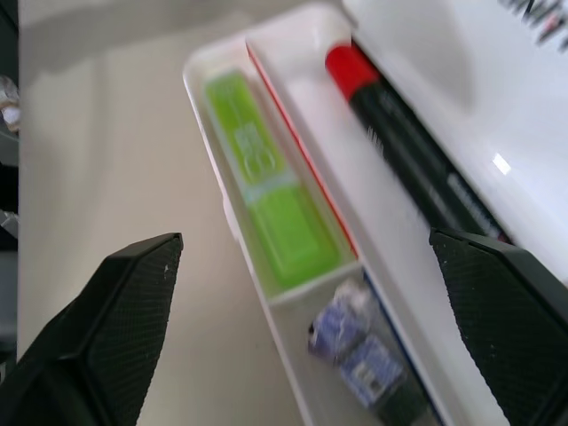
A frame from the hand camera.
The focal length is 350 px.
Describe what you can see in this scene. A white tray with compartments sits on a pale surface, seen between two dark gripper fingers. One compartment holds a bright green item and another holds small blue and clear pieces, while a dark marker with a red end lies alongside. The picture is rather blurry.
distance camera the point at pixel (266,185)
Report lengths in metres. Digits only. 0.152
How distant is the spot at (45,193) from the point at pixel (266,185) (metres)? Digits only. 0.131
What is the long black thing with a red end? It looks like a marker pen.
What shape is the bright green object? It is a long rectangle with rounded corners.
